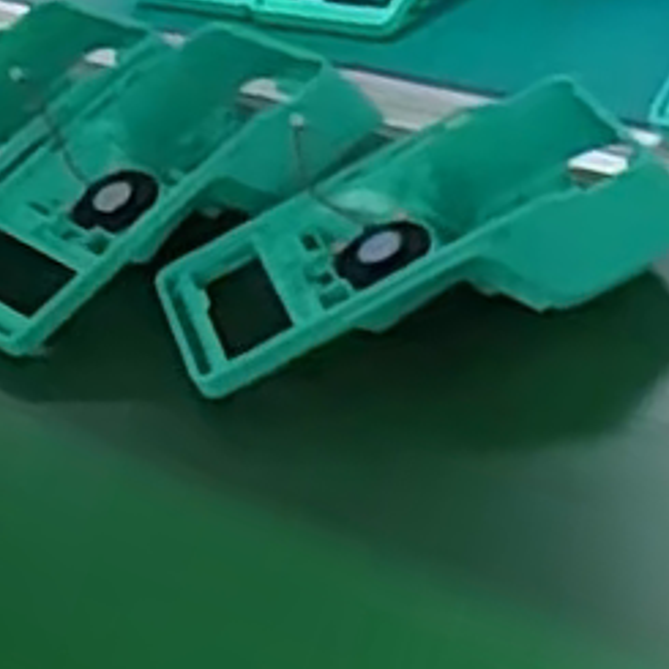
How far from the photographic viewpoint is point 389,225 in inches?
23.37

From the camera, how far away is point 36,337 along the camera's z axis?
0.588 metres

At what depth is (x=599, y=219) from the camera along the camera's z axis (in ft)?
1.865

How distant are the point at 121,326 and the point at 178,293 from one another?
4.0cm

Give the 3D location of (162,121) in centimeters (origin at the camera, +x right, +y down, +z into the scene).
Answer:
(-7.1, -8.7, 68.3)

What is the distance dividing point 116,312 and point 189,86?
0.368 feet

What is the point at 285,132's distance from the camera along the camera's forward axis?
62.5 centimetres

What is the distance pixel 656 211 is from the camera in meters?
0.577

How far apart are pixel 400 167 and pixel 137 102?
127mm

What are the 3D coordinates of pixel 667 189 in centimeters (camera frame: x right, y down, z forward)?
(11.4, -5.0, 57.6)

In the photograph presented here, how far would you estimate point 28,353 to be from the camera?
1.964 ft

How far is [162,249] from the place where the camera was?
617 millimetres

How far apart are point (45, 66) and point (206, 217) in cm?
13.3

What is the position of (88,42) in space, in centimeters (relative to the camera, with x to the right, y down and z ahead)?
(-11.2, -13.3, 75.5)

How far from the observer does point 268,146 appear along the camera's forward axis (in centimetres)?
62.4

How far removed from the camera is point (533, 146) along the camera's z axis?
0.628 meters
